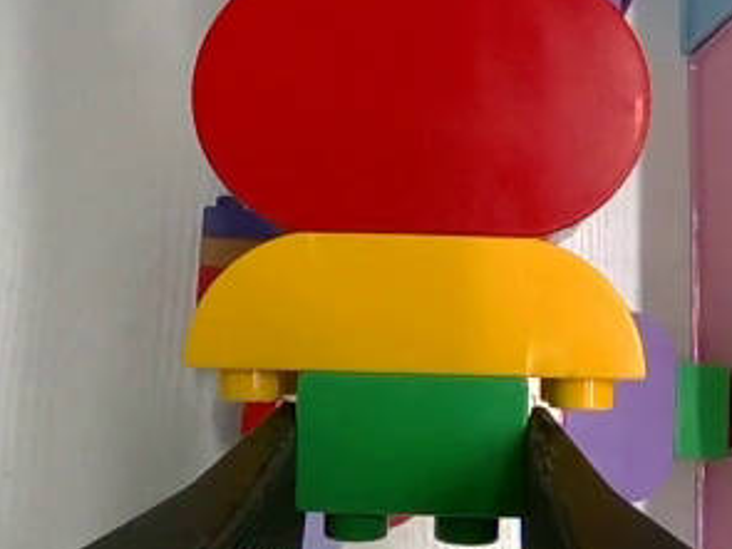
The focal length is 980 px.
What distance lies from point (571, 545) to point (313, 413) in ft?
0.164

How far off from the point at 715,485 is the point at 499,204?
23.8 cm

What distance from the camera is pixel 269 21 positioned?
13.6cm

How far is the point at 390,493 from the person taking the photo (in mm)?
131

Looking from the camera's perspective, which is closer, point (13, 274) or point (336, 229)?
point (336, 229)

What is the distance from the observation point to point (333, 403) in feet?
0.434

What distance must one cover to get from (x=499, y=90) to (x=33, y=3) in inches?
10.16

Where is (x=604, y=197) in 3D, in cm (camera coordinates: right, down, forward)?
(3.2, -1.0, 13.0)

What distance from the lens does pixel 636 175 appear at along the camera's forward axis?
14.08 inches

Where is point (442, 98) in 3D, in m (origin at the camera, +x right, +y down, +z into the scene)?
(0.011, -0.024, 0.133)

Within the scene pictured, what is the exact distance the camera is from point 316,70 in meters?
0.135

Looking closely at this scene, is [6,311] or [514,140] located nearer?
[514,140]

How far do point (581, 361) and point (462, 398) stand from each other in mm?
17

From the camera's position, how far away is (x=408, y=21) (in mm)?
134

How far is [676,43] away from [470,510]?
286mm

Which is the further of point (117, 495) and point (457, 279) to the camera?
point (117, 495)

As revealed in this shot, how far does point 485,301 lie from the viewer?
13.0 cm

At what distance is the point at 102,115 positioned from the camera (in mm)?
341

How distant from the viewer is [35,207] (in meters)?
0.334

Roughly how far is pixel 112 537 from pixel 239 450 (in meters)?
0.031

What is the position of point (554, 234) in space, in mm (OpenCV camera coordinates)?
(26, -5, 132)
